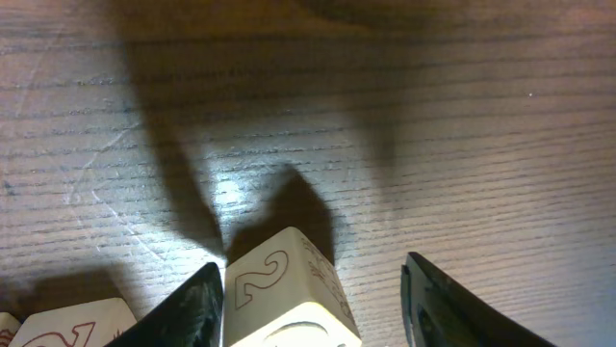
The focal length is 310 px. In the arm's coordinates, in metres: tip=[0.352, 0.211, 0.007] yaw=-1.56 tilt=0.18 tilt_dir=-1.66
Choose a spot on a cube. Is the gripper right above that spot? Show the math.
Cube: pixel (287, 309)
Spot straight below the gripper: (304, 286)
Error right in the picture ≈ -0.007 m
Error up in the picture ≈ 0.006 m (measured parallel to the ground, though from here the point appears below the landing spot)
Picture right, in the arm's axes = (cos(yaw), sin(yaw)) = (cos(-1.56), sin(-1.56)) = (0.011, -1.000)
Picture up, in the arm's axes = (-sin(yaw), cos(yaw)) = (1.000, 0.011)
Move = error right · picture right + error up · picture up = -0.007 · (0.011, -1.000) + 0.006 · (1.000, 0.011) = (0.006, 0.007) m
Goal = tip + move = (0.352, 0.211) + (0.006, 0.007) = (0.358, 0.218) m
Length of the move = √(0.006² + 0.007²) = 0.009 m
Lined up (within 0.02 m)? 0.009 < 0.02, so yes
